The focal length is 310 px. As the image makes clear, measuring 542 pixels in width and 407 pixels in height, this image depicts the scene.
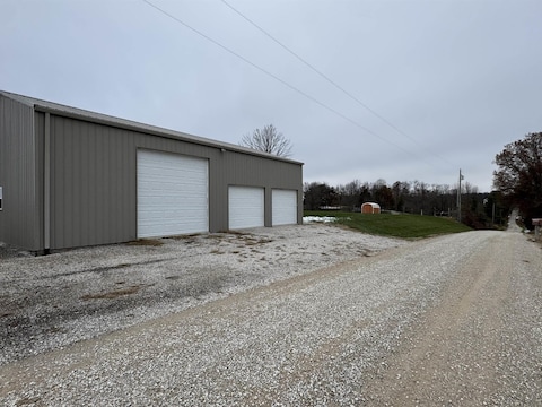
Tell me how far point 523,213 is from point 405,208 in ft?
68.9

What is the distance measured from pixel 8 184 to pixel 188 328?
33.3 ft

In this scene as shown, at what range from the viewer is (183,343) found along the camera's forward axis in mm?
3030

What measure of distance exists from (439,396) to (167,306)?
10.9 ft

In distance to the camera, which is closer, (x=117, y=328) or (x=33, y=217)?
(x=117, y=328)

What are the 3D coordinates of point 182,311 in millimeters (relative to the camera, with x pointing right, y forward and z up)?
(-1127, 4010, -1388)

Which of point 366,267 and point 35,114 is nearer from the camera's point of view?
point 366,267

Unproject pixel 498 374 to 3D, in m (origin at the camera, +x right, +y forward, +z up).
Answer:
(1.80, 2.31, -1.35)

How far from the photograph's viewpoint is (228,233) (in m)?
12.8

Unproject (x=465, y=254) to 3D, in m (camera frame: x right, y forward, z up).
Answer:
(5.42, 8.17, -1.43)

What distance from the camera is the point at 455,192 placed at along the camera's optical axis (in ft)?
196

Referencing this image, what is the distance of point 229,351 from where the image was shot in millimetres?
2827

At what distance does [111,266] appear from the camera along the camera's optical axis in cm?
687

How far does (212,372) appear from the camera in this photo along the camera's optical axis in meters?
2.47

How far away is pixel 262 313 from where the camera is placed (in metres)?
3.81

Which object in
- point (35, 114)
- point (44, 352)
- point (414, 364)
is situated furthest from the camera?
point (35, 114)

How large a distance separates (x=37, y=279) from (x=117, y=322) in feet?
10.4

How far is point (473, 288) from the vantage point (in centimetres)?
477

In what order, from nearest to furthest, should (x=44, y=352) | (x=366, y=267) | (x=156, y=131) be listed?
(x=44, y=352)
(x=366, y=267)
(x=156, y=131)

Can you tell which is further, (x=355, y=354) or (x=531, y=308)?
(x=531, y=308)

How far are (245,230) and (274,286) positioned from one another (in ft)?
29.9

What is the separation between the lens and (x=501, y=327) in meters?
3.22

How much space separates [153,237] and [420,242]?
34.4ft
